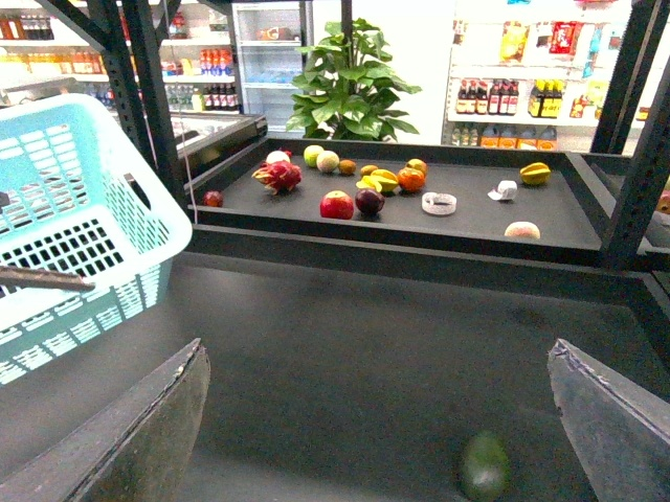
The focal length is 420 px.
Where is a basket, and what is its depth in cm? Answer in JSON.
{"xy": [75, 217], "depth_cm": 58.2}
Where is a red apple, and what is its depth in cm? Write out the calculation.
Pixel: (336, 206)
Edges: (320, 204), (353, 204)
Size in the image = 353 - 320 = 33 px
Real size ≈ 9.0 cm
Distance from the camera = focal length * real size / size in the image = 420 * 9.0 / 33 = 114.5 cm
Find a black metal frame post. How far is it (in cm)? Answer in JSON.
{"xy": [612, 135], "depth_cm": 166.1}
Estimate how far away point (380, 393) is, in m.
0.652
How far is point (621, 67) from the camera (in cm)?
155.6
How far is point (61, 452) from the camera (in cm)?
6.5
